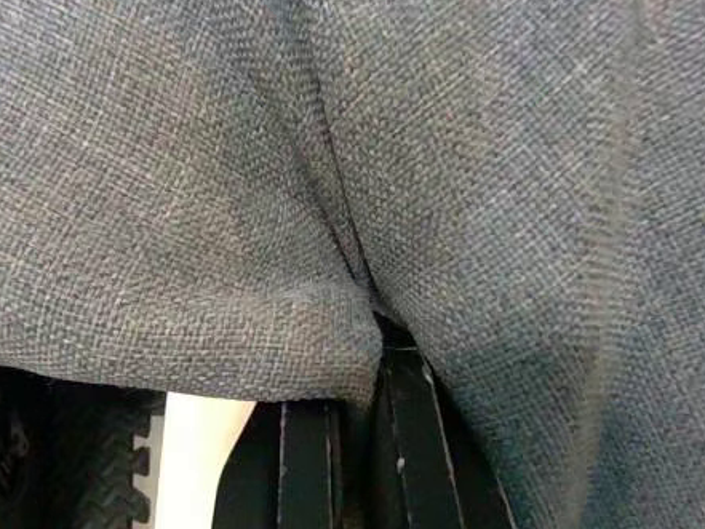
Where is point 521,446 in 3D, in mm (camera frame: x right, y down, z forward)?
(21, 22, 82)

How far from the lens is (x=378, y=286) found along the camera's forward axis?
0.09m

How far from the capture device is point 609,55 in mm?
76

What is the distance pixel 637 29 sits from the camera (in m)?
0.08

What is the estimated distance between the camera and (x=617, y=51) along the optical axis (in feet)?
0.25

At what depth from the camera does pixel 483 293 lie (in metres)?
0.08

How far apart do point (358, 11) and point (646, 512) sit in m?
0.07

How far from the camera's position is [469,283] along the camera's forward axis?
78 millimetres

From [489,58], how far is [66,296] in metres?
0.05

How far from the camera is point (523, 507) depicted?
0.08m

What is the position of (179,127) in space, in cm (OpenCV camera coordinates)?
(-2.0, -1.6, 7.5)

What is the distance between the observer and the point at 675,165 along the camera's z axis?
0.263 ft

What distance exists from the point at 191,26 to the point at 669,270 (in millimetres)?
64

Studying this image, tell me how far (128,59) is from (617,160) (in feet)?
0.19

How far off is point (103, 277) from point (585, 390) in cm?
5.8

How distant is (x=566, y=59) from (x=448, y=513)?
5.1 centimetres

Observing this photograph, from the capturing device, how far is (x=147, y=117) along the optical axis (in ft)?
0.24

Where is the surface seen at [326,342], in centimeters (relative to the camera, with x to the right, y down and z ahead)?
(-0.3, 0.9, 7.7)
